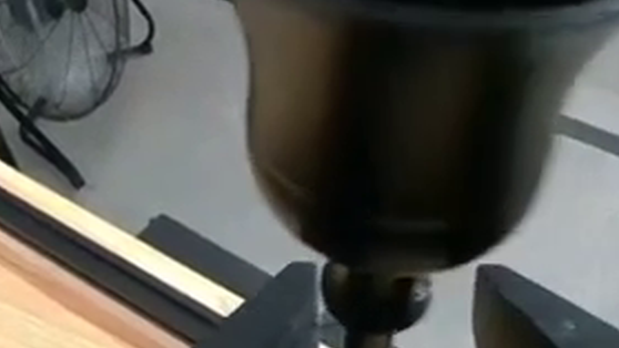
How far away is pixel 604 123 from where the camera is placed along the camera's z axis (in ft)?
6.08

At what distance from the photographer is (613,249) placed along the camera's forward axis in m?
1.57

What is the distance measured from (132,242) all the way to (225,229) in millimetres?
1124

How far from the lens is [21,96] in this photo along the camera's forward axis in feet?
5.18

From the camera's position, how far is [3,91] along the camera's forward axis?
5.069 ft

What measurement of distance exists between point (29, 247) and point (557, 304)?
46.4 centimetres

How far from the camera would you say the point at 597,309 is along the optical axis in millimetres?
1462

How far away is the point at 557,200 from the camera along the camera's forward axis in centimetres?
166.6

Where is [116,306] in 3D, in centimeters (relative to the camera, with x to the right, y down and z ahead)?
(-11.9, 8.2, 45.1)

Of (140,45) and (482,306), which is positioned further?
(140,45)

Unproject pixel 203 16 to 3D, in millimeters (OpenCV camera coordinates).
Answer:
(-316, -473, 2165)

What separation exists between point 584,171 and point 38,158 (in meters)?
1.32

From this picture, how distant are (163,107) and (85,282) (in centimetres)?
146.1

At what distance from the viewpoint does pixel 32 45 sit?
1580mm

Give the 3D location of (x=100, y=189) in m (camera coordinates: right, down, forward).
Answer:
(-0.481, 0.036, 1.689)

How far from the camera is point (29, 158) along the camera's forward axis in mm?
1750

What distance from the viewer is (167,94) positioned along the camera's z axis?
6.317ft

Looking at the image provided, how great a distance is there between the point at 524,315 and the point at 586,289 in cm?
153.7

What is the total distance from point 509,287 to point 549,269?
1533 millimetres
